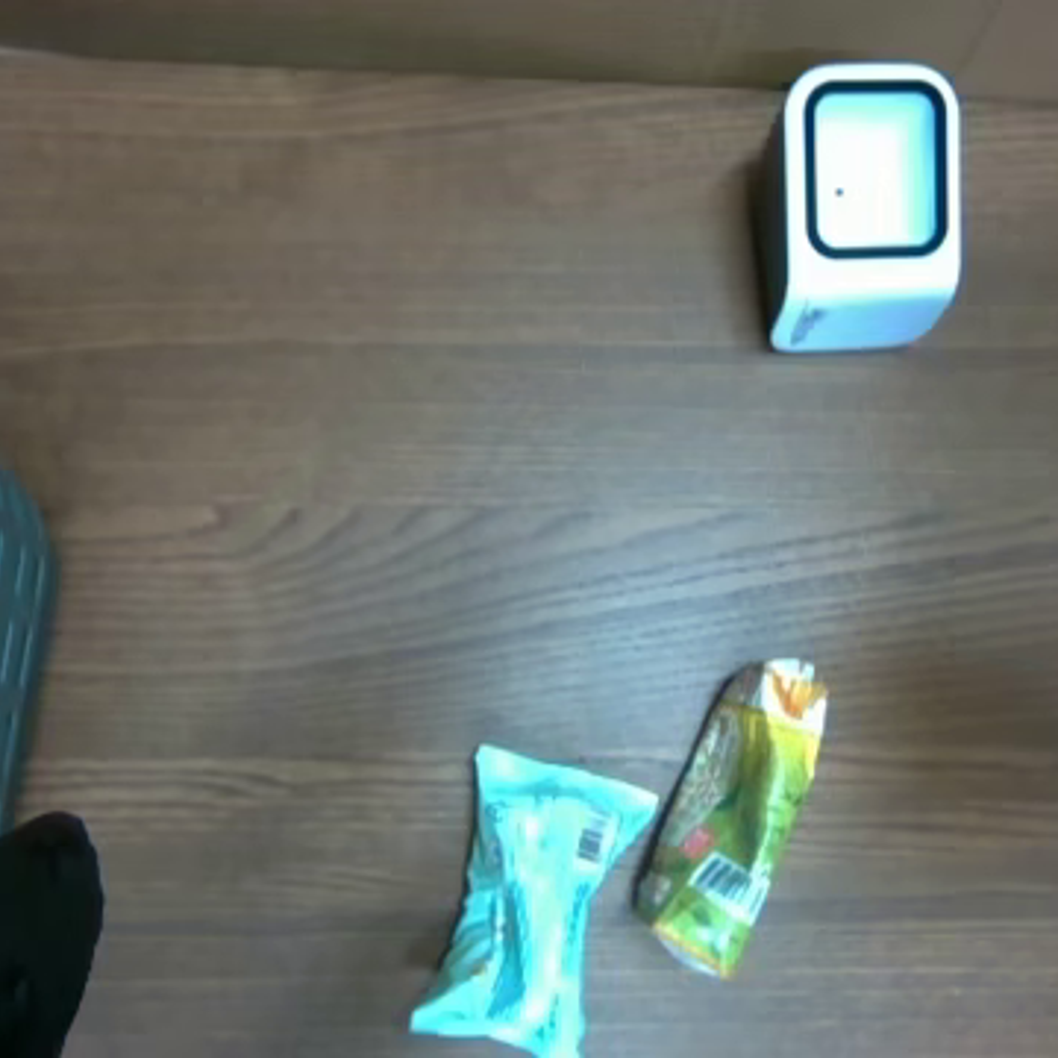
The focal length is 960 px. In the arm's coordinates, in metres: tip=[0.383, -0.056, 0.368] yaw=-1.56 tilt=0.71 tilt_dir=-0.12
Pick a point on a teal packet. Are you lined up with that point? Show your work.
Teal packet: at (562, 818)
Spot straight below the gripper: (493, 789)
Error right in the image ≈ 0.032 m
Error up in the image ≈ -0.012 m
Image right, in the arm's axes = (cos(yaw), sin(yaw)) = (cos(-1.56), sin(-1.56)) = (0.011, -1.000)
Image up, in the arm's axes = (-sin(yaw), cos(yaw)) = (1.000, 0.011)
Move = error right × image right + error up × image up = 0.032 × (0.011, -1.000) + (-0.012) × (1.000, 0.011) = (-0.012, -0.032) m
Target = tip + move = (0.383, -0.056) + (-0.012, -0.032) = (0.371, -0.088) m
Length of the move = √((-0.012)² + (-0.032)²) = 0.034 m
Lined up (within 0.02 m)? 0.034 ≥ 0.02, so no
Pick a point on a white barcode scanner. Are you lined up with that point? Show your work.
White barcode scanner: at (856, 189)
Spot straight below the gripper: (493, 789)
Error right in the image ≈ 0.165 m
Error up in the image ≈ 0.286 m
Image right, in the arm's axes = (cos(yaw), sin(yaw)) = (cos(-1.56), sin(-1.56)) = (0.011, -1.000)
Image up, in the arm's axes = (-sin(yaw), cos(yaw)) = (1.000, 0.011)
Move = error right × image right + error up × image up = 0.165 × (0.011, -1.000) + 0.286 × (1.000, 0.011) = (0.288, -0.162) m
Target = tip + move = (0.383, -0.056) + (0.288, -0.162) = (0.671, -0.218) m
Length of the move = √(0.288² + (-0.162)²) = 0.330 m
Lined up (within 0.02 m)? 0.330 ≥ 0.02, so no
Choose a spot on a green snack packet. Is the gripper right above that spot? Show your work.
Green snack packet: at (718, 850)
Spot straight below the gripper: (493, 789)
Error right in the image ≈ 0.098 m
Error up in the image ≈ -0.024 m
Image right, in the arm's axes = (cos(yaw), sin(yaw)) = (cos(-1.56), sin(-1.56)) = (0.011, -1.000)
Image up, in the arm's axes = (-sin(yaw), cos(yaw)) = (1.000, 0.011)
Move = error right × image right + error up × image up = 0.098 × (0.011, -1.000) + (-0.024) × (1.000, 0.011) = (-0.023, -0.098) m
Target = tip + move = (0.383, -0.056) + (-0.023, -0.098) = (0.360, -0.154) m
Length of the move = √((-0.023)² + (-0.098)²) = 0.101 m
Lined up (within 0.02 m)? 0.101 ≥ 0.02, so no
